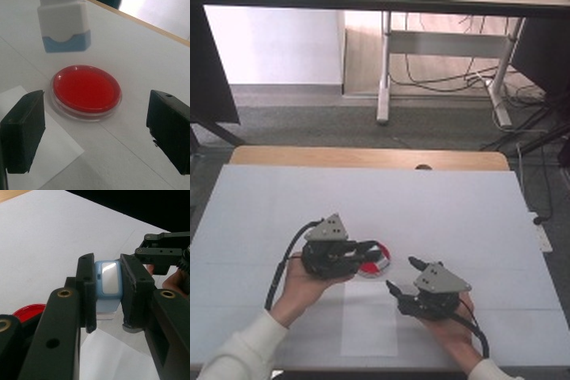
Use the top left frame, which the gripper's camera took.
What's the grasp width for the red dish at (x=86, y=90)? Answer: roughly 0.073 meters
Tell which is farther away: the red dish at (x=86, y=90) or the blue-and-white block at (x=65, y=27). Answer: the red dish
